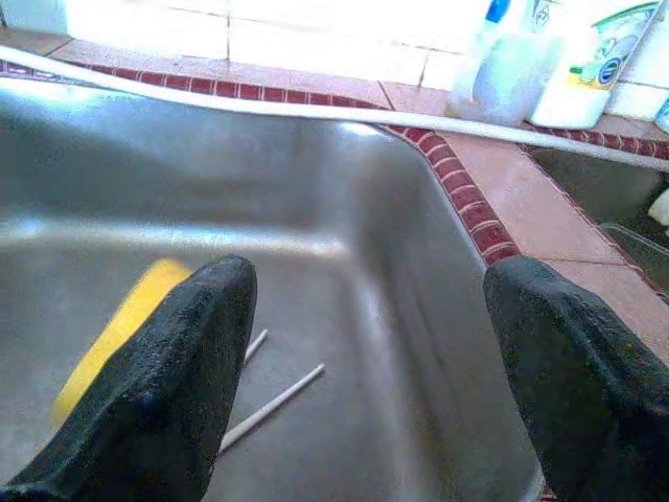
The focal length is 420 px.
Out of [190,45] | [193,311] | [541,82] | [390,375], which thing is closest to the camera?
[193,311]

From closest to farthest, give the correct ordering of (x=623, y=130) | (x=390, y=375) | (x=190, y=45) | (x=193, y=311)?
1. (x=193, y=311)
2. (x=390, y=375)
3. (x=190, y=45)
4. (x=623, y=130)

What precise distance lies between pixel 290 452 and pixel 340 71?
0.34 m

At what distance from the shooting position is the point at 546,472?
75 mm

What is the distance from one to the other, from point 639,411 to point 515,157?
0.971 ft

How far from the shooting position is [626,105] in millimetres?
458

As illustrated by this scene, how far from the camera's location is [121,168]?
13.92 inches

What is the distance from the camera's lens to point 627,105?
0.46 m

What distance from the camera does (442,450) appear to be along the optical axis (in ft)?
0.82

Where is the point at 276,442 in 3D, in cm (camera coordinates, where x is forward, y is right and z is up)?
(27.7, -3.8, -13.0)

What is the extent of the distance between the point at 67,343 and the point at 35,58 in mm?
214

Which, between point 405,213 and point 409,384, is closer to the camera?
point 409,384

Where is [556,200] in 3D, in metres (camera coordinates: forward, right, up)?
(0.275, 0.149, 0.031)

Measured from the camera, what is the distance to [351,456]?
276mm

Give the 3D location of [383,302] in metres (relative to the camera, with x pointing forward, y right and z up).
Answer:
(0.349, 0.042, -0.046)

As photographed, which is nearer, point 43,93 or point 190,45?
point 43,93

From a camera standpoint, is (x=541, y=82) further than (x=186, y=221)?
No

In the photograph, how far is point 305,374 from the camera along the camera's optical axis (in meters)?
0.32

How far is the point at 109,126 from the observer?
33.2 cm

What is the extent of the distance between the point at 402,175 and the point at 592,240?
14.0cm

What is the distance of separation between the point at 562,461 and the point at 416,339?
0.23m

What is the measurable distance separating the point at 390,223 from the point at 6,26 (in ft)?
1.22

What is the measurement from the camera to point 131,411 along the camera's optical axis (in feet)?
0.18
